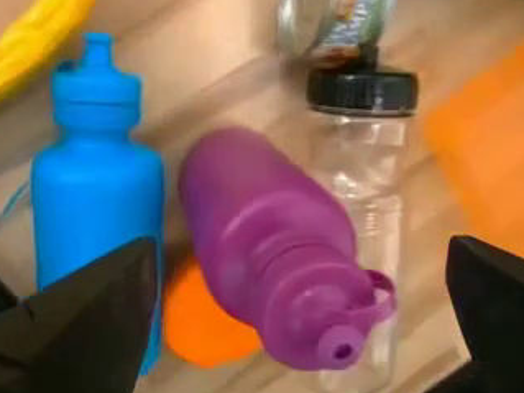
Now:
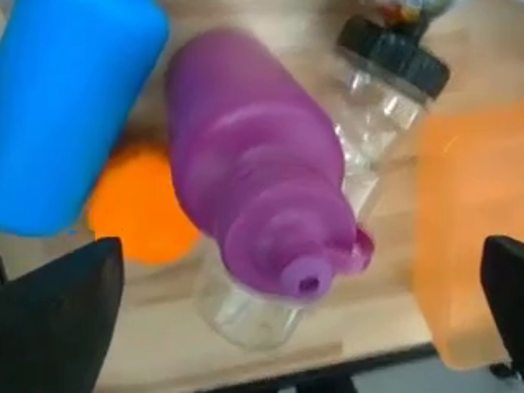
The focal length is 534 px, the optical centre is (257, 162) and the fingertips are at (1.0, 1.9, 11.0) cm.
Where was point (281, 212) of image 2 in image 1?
[299, 295]
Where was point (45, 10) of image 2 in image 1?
[56, 196]
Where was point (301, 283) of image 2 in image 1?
[335, 353]
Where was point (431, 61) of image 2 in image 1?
[393, 78]
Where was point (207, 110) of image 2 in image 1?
[214, 224]
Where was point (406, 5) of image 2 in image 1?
[344, 46]
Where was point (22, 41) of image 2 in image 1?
[50, 226]
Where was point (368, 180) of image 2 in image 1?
[391, 204]
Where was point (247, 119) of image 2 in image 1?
[248, 218]
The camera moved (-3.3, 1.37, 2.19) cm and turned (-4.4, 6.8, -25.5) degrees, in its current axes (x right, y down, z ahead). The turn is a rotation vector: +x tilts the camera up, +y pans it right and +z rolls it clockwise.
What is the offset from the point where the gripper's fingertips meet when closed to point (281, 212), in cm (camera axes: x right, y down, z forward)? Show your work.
Same point in image 1: (299, 295)
Lens distortion: small
Corrected for the turn = (299, 295) rotated by (4.4, -6.8, 25.5) degrees = (186, 245)
Shift in x = 186 - 281 = -95 px
Pixels from centre = 186 - 257 = -71 px
Depth = (focal length * move right - pixels from centre * move ahead) / shift = (534 * (-3.3) - (-71) * 2.19) / (-95) = (-1762.2 - (-155.49)) / (-95) = -1606.71 / (-95) = 16.9 cm
Right of the camera = (x - centre x) * depth / focal length = (281 - 257) * 16.9 / 534 = 0.8 cm
Down from the camera = (y - centre y) * depth / focal length = (212 - 162) * 16.9 / 534 = 1.6 cm
From the fingertips = (right, down, depth) - fingertips = (0.8, 1.6, 16.9) - (1.0, 1.9, 11.0) = (-0.2, -0.3, 5.9) cm
If I closed now, would that point be between the fingertips? no
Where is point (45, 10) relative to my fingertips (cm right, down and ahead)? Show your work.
Same point in image 1: (56, 196)
Lens distortion: small
Corrected for the turn = (56, 196) rotated by (4.4, -6.8, 25.5) degrees = (-5, 47)
Shift in x = -5 - 45 = -50 px
Pixels from centre = -5 - 257 = -262 px
Depth = (focal length * move right - pixels from centre * move ahead) / shift = (534 * (-3.3) - (-262) * 2.19) / (-50) = (-1762.2 - (-573.78)) / (-50) = -1188.42 / (-50) = 23.8 cm
Right of the camera = (x - centre x) * depth / focal length = (45 - 257) * 23.8 / 534 = -9.4 cm
Down from the camera = (y - centre y) * depth / focal length = (10 - 162) * 23.8 / 534 = -6.8 cm
From the fingertips = (right, down, depth) - fingertips = (-9.4, -6.8, 23.8) - (1.0, 1.9, 11.0) = (-10.4, -8.7, 12.8) cm
If I closed now, would that point be between the fingertips? no
